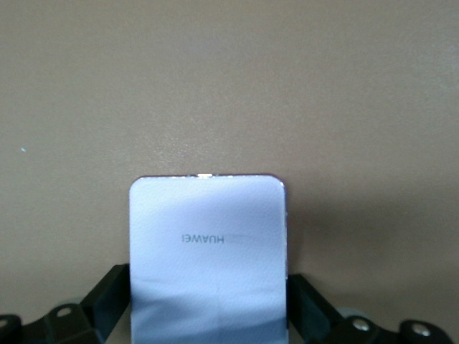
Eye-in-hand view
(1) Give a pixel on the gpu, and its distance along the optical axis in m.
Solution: I can't find the gpu in this picture.
